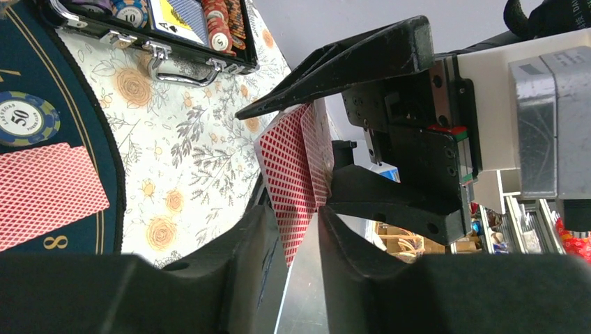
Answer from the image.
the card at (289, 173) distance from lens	15 centimeters
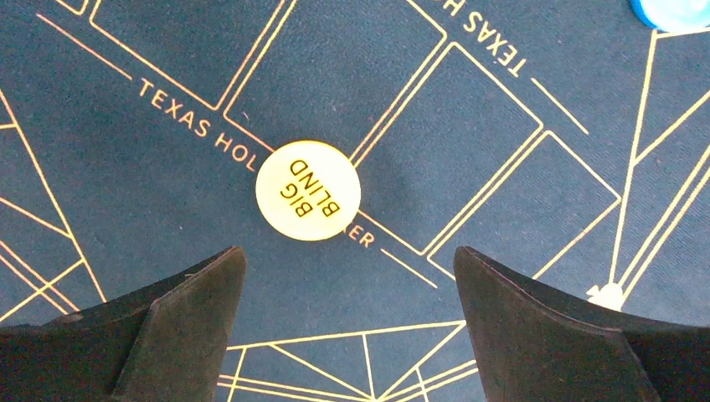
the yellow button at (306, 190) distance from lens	18 centimeters
